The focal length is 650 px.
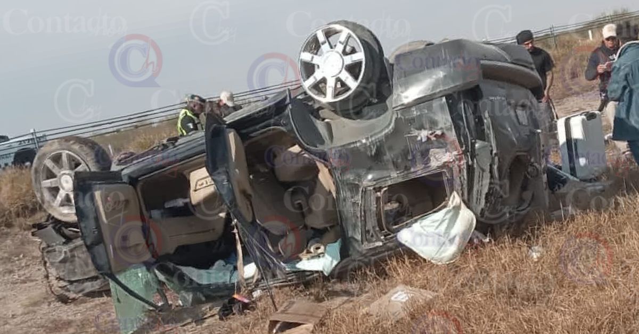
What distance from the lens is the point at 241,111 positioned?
4652mm

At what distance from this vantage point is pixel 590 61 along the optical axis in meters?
7.23

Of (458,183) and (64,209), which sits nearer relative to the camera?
(458,183)

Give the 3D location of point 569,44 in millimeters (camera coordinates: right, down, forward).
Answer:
(8244, -4048, 21375)

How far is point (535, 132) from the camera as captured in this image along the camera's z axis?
4.67m

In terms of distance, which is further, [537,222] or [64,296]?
[64,296]

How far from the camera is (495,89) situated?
14.5 feet

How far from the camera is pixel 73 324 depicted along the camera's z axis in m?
5.58

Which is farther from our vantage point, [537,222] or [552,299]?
[537,222]

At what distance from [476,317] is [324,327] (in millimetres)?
881

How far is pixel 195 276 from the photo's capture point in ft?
16.8

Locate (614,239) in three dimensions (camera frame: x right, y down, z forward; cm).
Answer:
(186, 46, 409)

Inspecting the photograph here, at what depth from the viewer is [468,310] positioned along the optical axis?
338cm

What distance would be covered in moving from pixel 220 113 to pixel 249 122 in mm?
2745

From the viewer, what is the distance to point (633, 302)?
3.10m

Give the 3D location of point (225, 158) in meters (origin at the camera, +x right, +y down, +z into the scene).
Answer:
(-0.62, -0.06, 4.29)

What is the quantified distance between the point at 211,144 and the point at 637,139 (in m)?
3.66

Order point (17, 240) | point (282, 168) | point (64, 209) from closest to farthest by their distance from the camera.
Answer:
point (282, 168) < point (64, 209) < point (17, 240)

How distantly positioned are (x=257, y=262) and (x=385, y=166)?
1.07 metres

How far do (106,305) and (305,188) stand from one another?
235cm

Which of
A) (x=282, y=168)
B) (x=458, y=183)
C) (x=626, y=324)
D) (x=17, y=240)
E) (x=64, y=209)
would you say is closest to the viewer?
(x=626, y=324)

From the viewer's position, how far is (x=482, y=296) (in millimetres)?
3516

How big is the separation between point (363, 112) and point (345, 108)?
0.13 m
